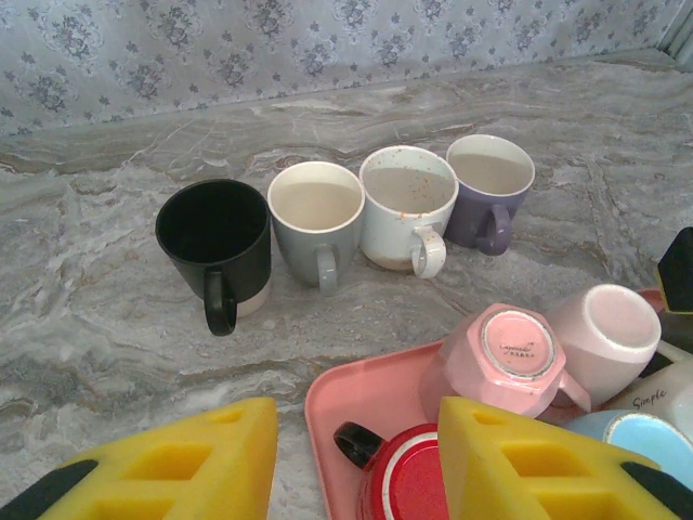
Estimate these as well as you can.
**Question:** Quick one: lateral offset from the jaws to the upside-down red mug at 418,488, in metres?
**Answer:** 0.036 metres to the right

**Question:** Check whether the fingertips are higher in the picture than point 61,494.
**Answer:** yes

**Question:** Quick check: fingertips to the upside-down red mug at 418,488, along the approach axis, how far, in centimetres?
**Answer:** 9.3 centimetres

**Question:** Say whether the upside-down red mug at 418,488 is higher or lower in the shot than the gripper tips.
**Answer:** lower

